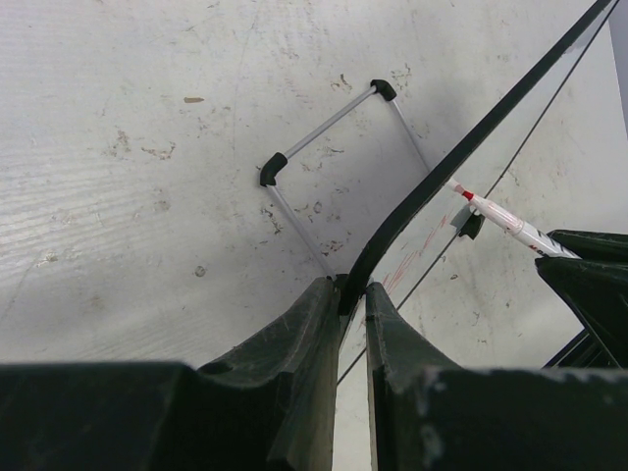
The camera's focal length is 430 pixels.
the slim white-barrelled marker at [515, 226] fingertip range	10 centimetres
